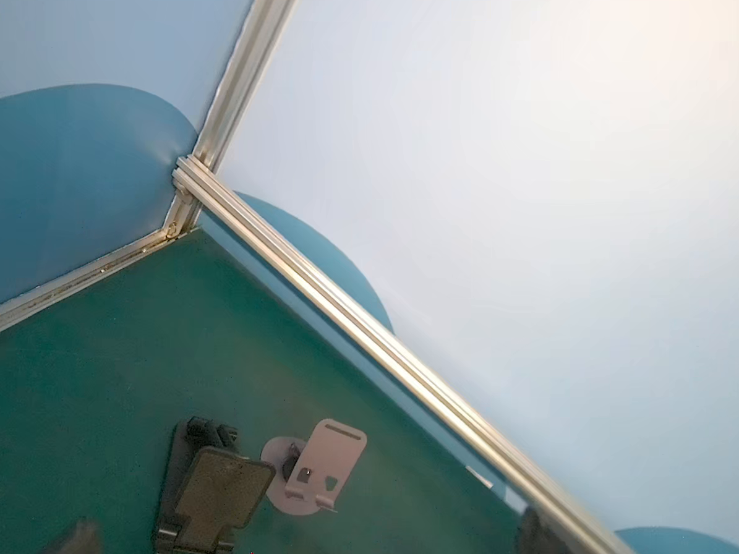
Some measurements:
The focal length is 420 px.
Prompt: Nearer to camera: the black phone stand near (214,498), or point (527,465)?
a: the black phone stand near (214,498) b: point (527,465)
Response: a

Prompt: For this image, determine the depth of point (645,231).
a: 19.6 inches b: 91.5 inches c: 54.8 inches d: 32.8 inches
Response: a

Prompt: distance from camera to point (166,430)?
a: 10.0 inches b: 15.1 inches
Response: b

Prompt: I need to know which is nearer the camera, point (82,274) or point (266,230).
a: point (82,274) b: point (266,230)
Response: a

